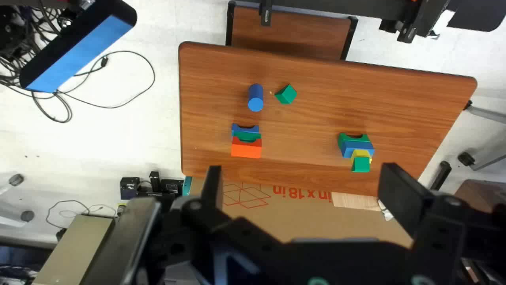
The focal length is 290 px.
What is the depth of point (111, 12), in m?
0.307
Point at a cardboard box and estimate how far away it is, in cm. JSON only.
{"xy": [294, 212], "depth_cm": 72.0}
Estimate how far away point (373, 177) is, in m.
0.734
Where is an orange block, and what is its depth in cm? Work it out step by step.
Position in the image: (245, 149)
Opposite edges: (231, 146), (261, 149)
Size in pixels = √((261 - 231)² + (149 - 146)²) = 30 px
True size ≈ 6.4 cm
Depth = focal length × true size / size in pixels = 290 × 6.4 / 30 = 61.9 cm
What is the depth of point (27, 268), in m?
2.290
